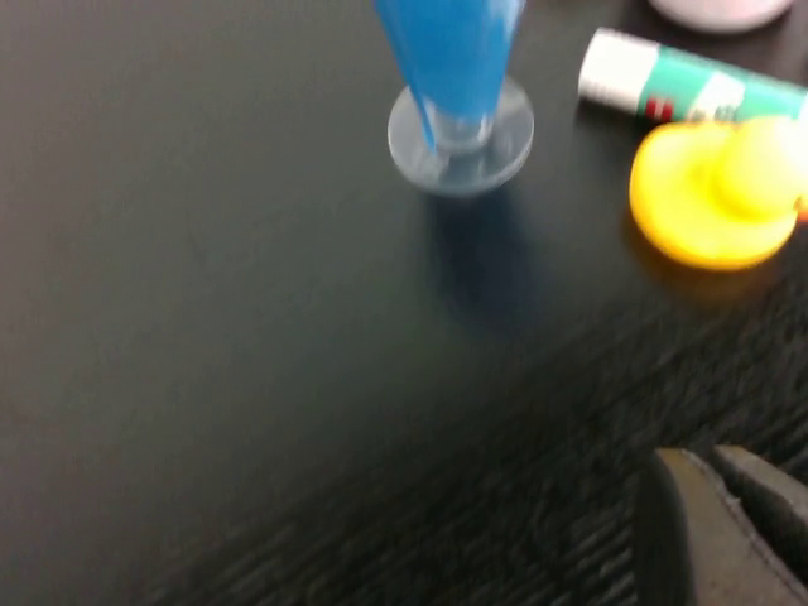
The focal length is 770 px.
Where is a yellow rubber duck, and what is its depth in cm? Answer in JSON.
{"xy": [716, 190], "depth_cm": 22.0}
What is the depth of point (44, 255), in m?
0.277
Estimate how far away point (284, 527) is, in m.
0.225
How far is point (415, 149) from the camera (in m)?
0.275
